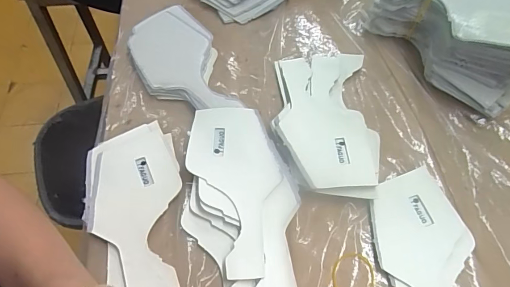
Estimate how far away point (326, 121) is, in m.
0.41
